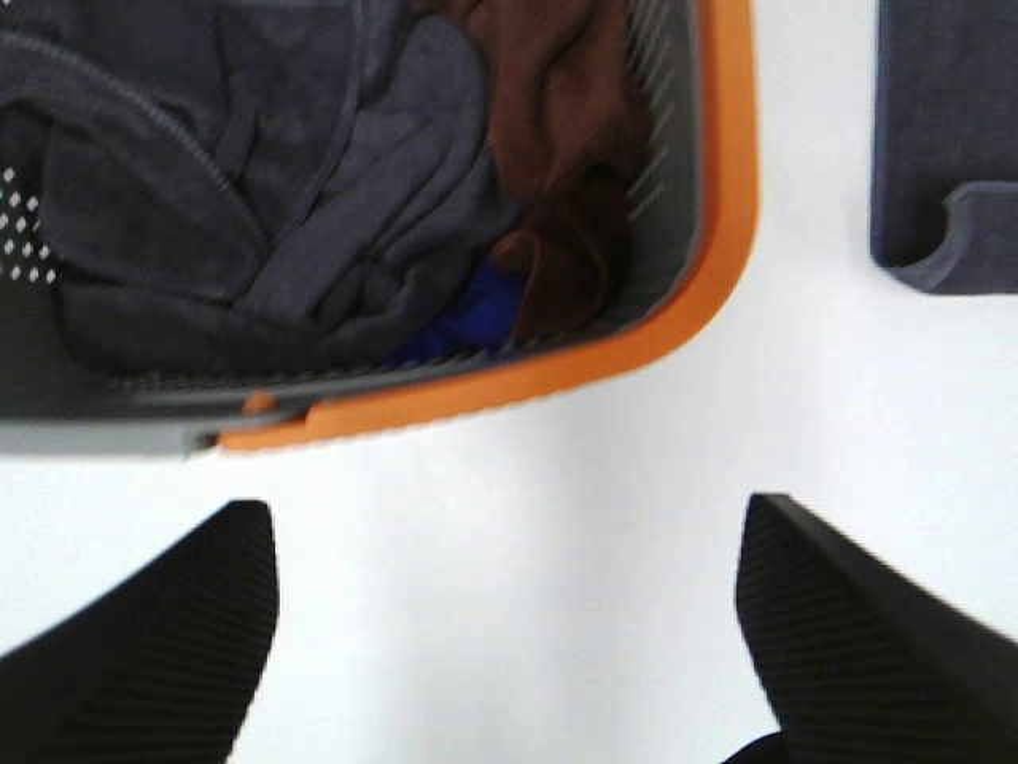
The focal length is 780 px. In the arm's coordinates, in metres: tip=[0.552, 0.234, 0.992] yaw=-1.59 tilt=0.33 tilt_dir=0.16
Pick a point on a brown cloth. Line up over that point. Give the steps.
Brown cloth: at (570, 126)
Spot straight below the gripper: (527, 391)
Error right in the image ≈ 0.015 m
Error up in the image ≈ 0.106 m
Image right, in the arm's axes = (cos(yaw), sin(yaw)) = (cos(-1.59), sin(-1.59)) = (-0.019, -1.000)
Image up, in the arm's axes = (-sin(yaw), cos(yaw)) = (1.000, -0.019)
Move = error right × image right + error up × image up = 0.015 × (-0.019, -1.000) + 0.106 × (1.000, -0.019) = (0.106, -0.017) m
Target = tip + move = (0.552, 0.234) + (0.106, -0.017) = (0.658, 0.217) m
Length of the move = √(0.106² + (-0.017)²) = 0.107 m
Lined up already (within 0.02 m)? 0.107 ≥ 0.02, so no
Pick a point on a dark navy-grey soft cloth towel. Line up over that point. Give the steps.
Dark navy-grey soft cloth towel: at (271, 190)
Spot straight below the gripper: (527, 391)
Error right in the image ≈ -0.108 m
Error up in the image ≈ 0.087 m
Image right, in the arm's axes = (cos(yaw), sin(yaw)) = (cos(-1.59), sin(-1.59)) = (-0.019, -1.000)
Image up, in the arm's axes = (-sin(yaw), cos(yaw)) = (1.000, -0.019)
Move = error right × image right + error up × image up = -0.108 × (-0.019, -1.000) + 0.087 × (1.000, -0.019) = (0.089, 0.106) m
Target = tip + move = (0.552, 0.234) + (0.089, 0.106) = (0.641, 0.340) m
Length of the move = √(0.089² + 0.106²) = 0.138 m
Lined up already (within 0.02 m)? 0.138 ≥ 0.02, so no
